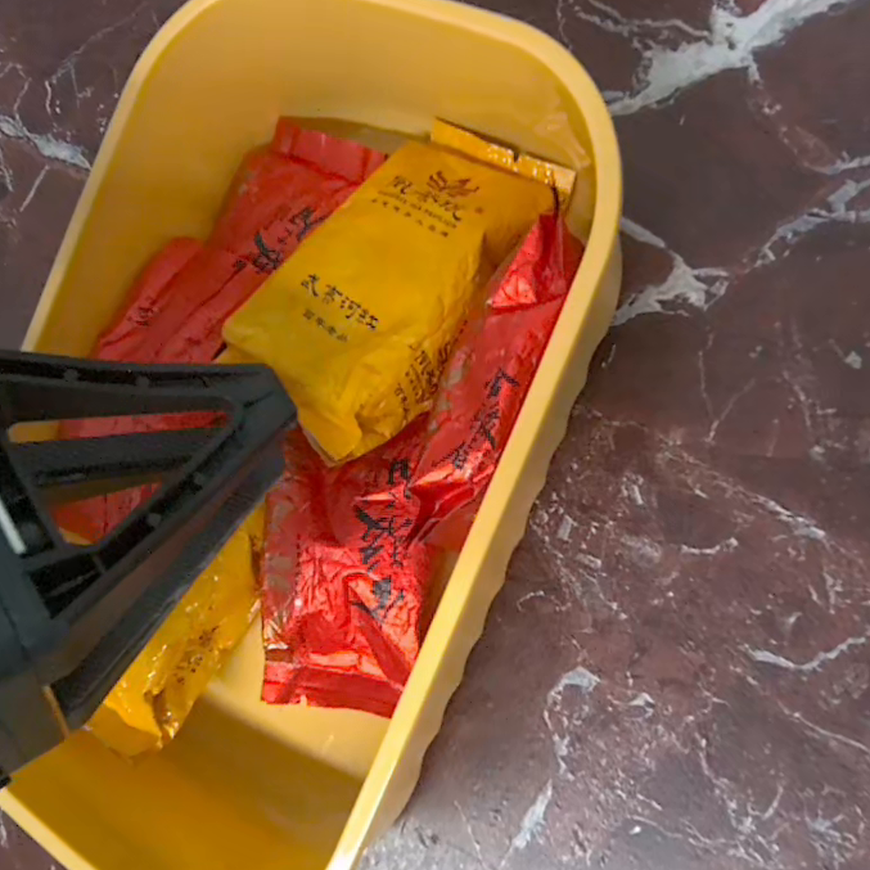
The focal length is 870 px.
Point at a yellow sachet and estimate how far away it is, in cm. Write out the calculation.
Location: (355, 318)
Endpoints: (329, 216), (453, 337)
Apparent span = sqrt((453 - 329)^2 + (337 - 216)^2) = 173 px
Physical span ≈ 5.2 cm
Depth = focal length * physical span / apparent span = 870 * 5.2 / 173 = 26.2 cm
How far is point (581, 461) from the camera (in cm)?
27.0
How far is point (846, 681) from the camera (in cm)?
23.7
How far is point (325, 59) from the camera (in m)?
0.28
